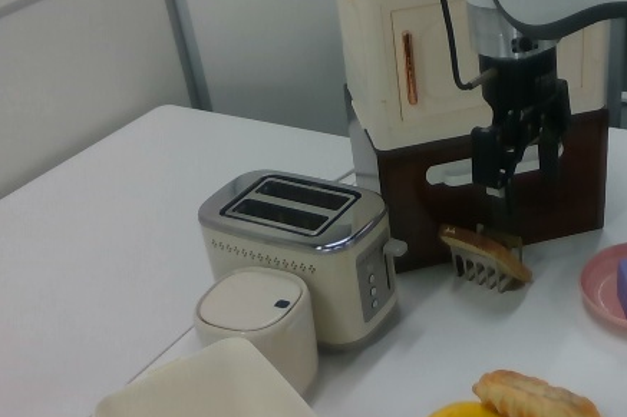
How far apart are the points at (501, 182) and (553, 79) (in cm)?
11.2
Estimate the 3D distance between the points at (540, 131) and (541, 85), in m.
0.076
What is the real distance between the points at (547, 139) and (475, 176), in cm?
12.0
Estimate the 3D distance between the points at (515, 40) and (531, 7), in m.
0.133
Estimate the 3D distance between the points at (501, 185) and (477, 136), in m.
0.061
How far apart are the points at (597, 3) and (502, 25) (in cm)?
15.5
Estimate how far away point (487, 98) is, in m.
0.852
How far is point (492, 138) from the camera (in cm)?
82.5
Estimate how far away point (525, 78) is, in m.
0.818
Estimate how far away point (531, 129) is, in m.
0.861
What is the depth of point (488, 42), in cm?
80.4
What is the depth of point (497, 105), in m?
0.842
